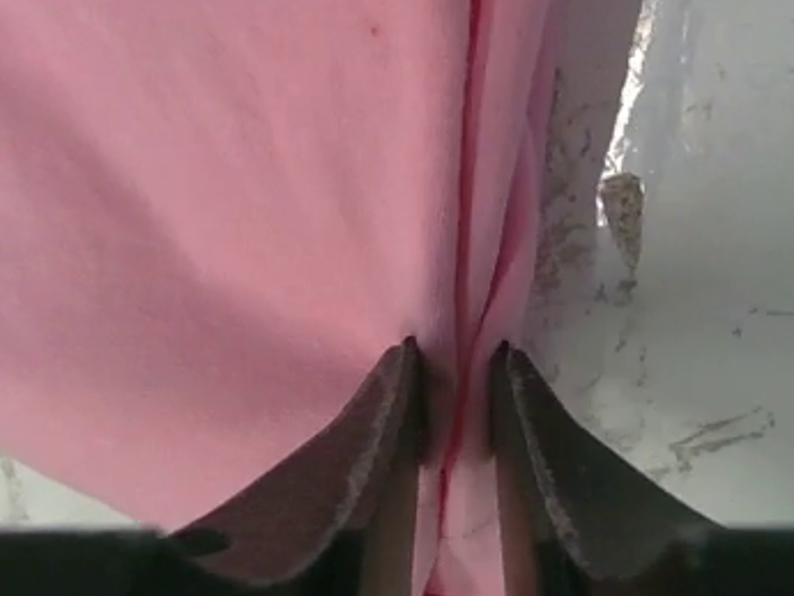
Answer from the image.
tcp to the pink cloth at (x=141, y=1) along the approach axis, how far 2.5 in
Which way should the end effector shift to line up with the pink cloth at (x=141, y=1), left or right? left
